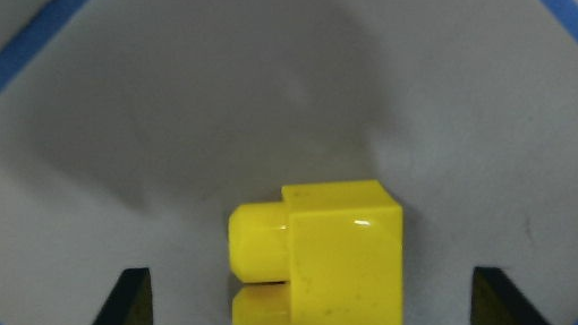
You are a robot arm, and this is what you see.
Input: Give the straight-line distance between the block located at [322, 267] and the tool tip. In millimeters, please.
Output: 16 millimetres
